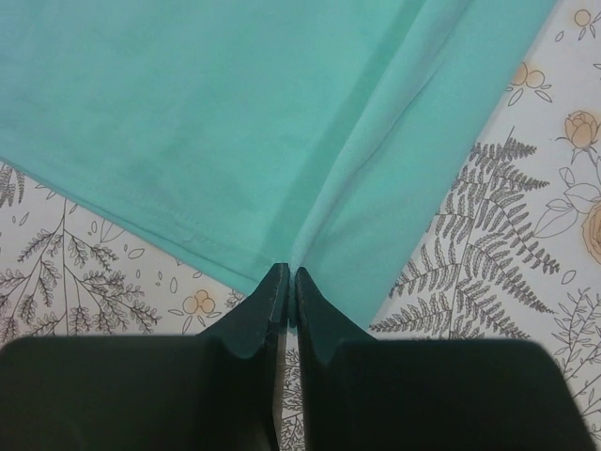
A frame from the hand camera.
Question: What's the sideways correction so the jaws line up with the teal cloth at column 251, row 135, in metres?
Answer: left 0.022 metres

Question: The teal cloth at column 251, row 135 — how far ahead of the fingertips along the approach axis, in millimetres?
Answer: about 84 millimetres

